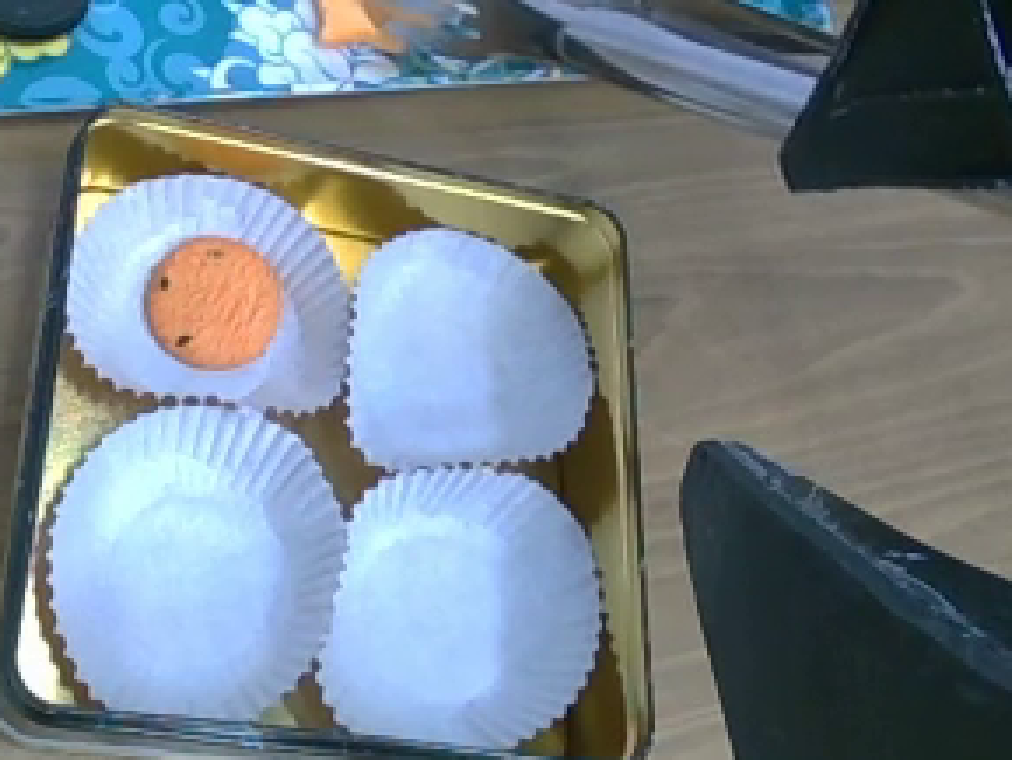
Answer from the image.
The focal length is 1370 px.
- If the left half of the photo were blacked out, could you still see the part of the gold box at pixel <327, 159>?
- No.
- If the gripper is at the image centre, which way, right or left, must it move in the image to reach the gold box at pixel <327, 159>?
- Left.
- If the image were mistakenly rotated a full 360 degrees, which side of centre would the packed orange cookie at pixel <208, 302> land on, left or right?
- Left.
